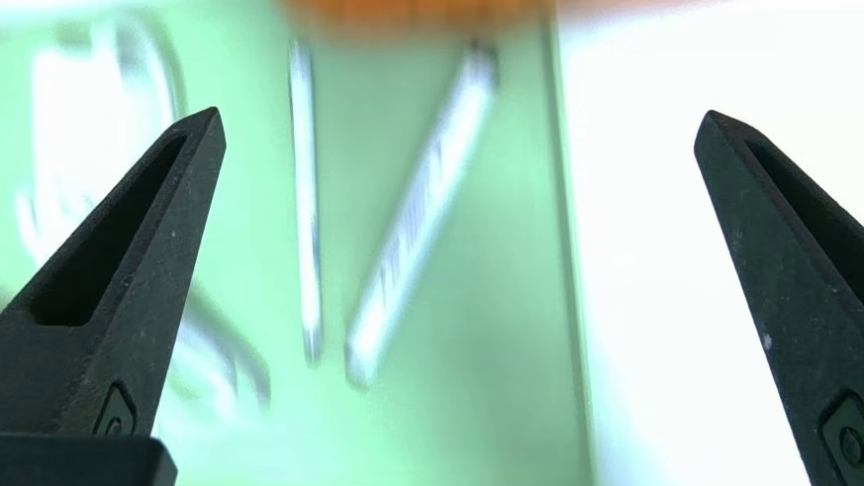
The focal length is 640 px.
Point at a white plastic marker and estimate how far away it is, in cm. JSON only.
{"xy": [460, 120], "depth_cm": 26.8}
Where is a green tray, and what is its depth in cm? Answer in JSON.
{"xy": [464, 427], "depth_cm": 29.8}
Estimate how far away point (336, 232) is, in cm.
29.6
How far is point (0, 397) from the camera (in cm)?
6.4
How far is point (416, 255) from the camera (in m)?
0.288
